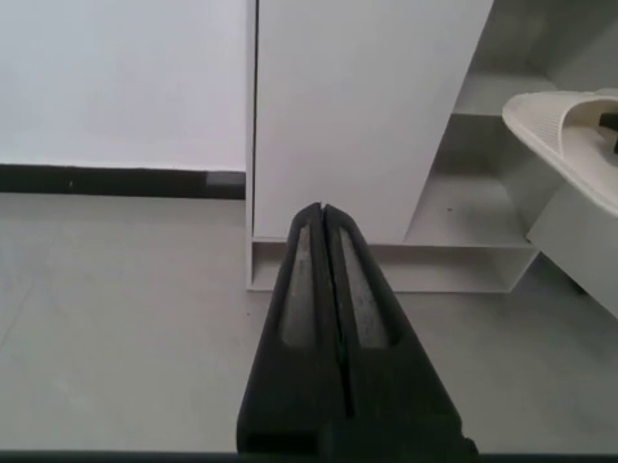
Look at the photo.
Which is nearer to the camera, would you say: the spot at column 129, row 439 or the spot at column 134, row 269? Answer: the spot at column 129, row 439
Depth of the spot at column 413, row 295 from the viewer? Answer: around 0.876 m
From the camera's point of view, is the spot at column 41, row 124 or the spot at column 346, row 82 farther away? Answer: the spot at column 41, row 124
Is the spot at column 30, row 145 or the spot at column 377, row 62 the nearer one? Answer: the spot at column 377, row 62
